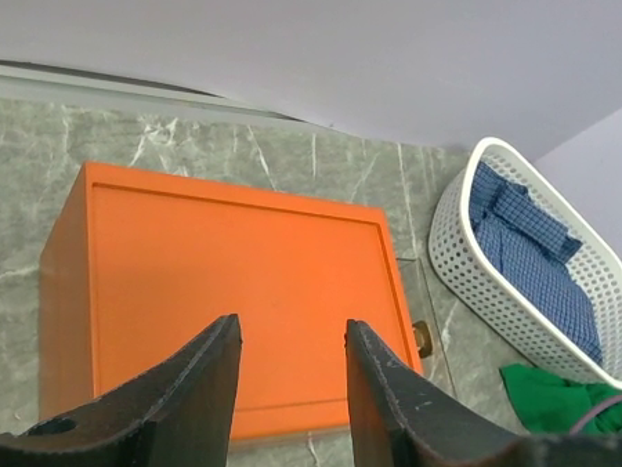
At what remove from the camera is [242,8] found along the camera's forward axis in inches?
19.54

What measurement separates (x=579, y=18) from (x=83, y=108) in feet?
1.793

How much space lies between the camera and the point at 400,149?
2.467ft

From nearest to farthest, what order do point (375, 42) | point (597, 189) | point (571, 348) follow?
1. point (375, 42)
2. point (571, 348)
3. point (597, 189)

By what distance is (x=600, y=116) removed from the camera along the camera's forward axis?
2.882ft

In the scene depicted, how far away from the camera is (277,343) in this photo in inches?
13.08

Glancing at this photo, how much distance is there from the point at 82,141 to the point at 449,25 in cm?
39.1

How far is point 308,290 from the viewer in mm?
365

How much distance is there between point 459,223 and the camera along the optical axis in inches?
24.45

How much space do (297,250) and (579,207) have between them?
716mm

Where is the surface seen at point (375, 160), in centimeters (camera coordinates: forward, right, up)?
(70.9, 8.4, 9.3)

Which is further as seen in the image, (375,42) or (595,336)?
(595,336)

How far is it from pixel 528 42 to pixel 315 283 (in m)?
0.456

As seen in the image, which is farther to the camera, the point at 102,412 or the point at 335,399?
the point at 335,399

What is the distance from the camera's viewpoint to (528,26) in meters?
0.619

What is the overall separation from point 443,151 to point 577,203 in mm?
289

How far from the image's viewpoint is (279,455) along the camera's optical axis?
45.9 centimetres

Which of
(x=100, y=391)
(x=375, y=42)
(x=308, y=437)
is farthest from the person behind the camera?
(x=375, y=42)

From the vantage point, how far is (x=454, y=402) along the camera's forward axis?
0.288ft

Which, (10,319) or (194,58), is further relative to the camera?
(194,58)

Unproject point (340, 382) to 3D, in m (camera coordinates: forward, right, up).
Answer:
(0.347, 0.019, -0.097)

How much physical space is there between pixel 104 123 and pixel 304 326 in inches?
11.41

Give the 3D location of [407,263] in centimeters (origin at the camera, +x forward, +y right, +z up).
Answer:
(66.0, 11.7, -3.7)
